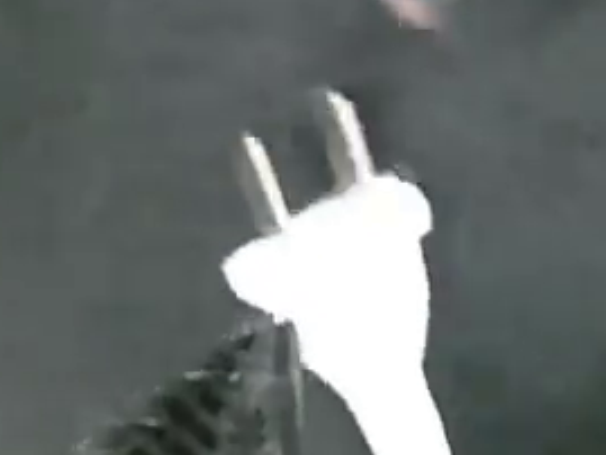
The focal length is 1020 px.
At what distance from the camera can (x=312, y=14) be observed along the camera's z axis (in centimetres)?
12.4

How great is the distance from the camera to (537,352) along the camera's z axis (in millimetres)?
145

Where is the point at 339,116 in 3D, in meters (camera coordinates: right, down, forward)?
(0.005, -0.014, 0.129)

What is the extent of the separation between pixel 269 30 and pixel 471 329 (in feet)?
0.169

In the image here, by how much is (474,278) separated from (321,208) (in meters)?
0.024

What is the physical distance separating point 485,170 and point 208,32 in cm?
3.9

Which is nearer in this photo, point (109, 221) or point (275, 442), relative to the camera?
point (275, 442)

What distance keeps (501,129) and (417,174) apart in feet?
0.041

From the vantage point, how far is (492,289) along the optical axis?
14.1 centimetres

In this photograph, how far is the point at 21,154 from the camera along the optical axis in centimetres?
13.6

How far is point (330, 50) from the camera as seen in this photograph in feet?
0.412

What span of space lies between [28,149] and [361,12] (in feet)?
0.154

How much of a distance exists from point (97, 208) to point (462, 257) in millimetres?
49

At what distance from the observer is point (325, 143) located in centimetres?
13.2

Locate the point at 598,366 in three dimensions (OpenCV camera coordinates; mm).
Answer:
(43, 20, 146)

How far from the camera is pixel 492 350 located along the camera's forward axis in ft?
0.478

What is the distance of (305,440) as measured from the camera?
0.155m

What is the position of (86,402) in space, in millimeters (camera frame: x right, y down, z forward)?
(-32, 26, 155)

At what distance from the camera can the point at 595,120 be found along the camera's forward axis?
0.127 m
